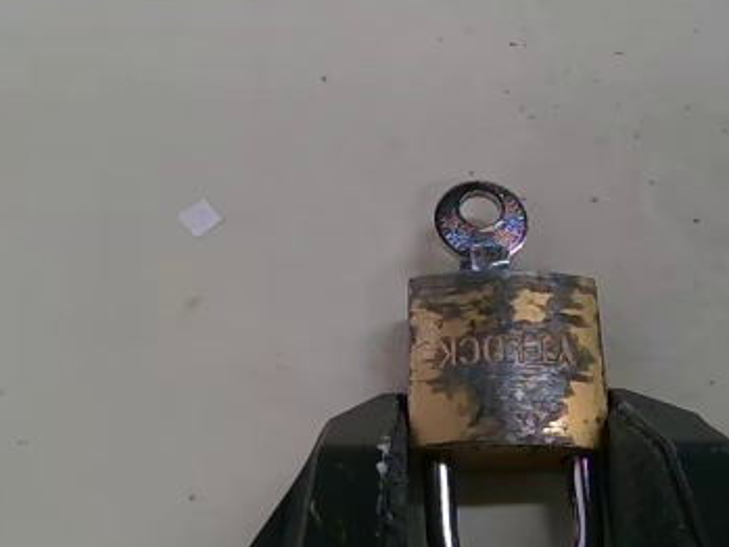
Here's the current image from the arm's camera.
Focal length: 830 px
The distance of the spot at x=347, y=222 from the key near x=479, y=226 is about 1.9cm.
Measured from the camera, the spot at x=274, y=383 is 10.7cm away.
Of the spot at x=479, y=287 and the spot at x=237, y=78, the one with the larger depth is the spot at x=237, y=78.
Along the camera's viewing axis, the brass padlock near x=506, y=362 is 10.0cm out.
The estimated distance from the brass padlock near x=506, y=362 to the spot at x=161, y=197 is 5.9cm.
The spot at x=420, y=310 sits 10.7cm from the camera.
From the viewpoint of this photo, the key near x=479, y=226 is 11.7cm away.
